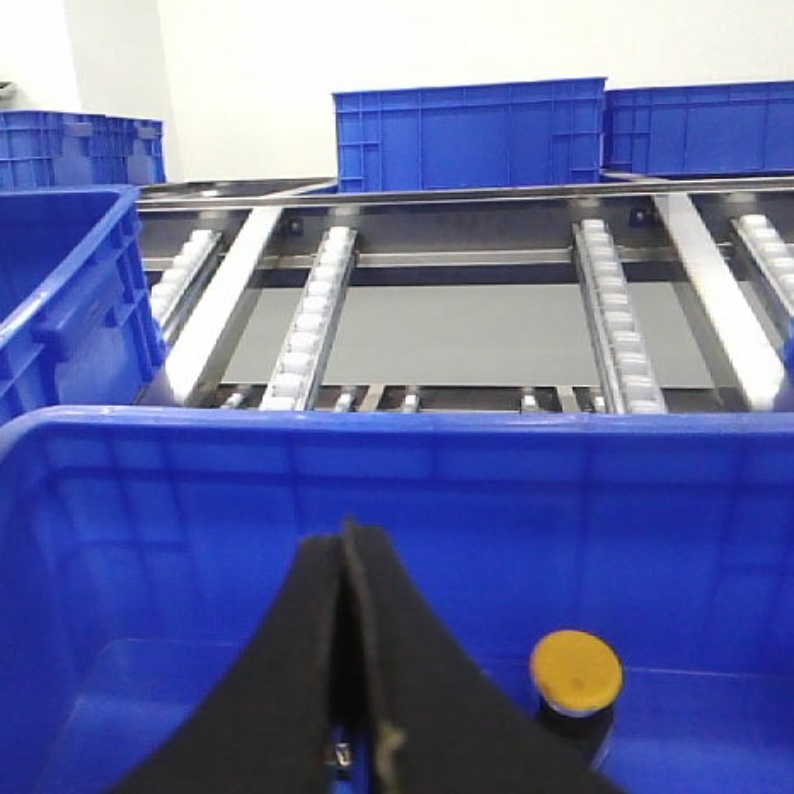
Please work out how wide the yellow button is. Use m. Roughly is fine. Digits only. 0.04
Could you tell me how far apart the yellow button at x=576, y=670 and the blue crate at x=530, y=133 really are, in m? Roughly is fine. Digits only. 1.16
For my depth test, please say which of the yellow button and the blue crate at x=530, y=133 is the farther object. blue crate
